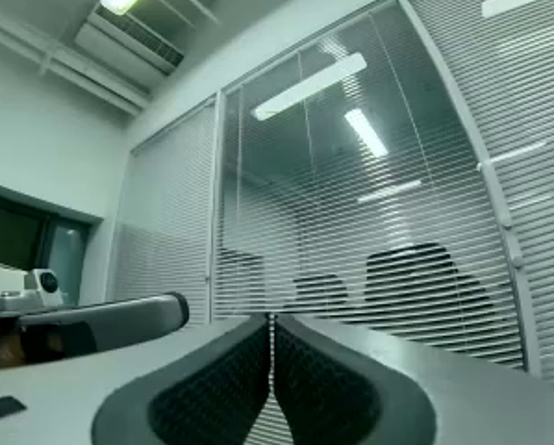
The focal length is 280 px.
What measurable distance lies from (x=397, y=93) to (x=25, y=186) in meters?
2.552

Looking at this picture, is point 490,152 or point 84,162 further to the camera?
point 84,162

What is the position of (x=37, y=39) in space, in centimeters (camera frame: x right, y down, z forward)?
(-195.4, -139.2, 151.7)

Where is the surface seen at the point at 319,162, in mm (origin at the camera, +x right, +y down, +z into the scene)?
(169, -234, 1072)

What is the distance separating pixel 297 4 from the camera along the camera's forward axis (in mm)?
1344

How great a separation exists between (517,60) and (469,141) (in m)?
0.345

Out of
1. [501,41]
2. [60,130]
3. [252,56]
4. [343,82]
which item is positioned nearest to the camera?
[501,41]

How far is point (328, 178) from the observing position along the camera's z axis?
103.2 centimetres

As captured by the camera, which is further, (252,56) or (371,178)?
(252,56)

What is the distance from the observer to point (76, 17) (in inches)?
70.66

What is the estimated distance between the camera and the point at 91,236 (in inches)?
89.23

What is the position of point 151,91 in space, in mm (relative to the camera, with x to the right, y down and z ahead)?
(-1228, -1232, 2355)

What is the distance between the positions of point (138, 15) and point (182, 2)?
48.2 centimetres

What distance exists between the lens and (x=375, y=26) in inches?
40.45

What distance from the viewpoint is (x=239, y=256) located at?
47.65 inches

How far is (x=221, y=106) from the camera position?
1532 mm

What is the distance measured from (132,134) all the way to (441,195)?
8.223 ft

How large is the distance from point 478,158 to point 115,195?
2486 millimetres

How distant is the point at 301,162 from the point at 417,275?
618 millimetres

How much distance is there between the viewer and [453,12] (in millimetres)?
807

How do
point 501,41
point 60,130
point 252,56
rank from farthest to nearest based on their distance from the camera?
1. point 60,130
2. point 252,56
3. point 501,41

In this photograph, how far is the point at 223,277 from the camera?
1242mm
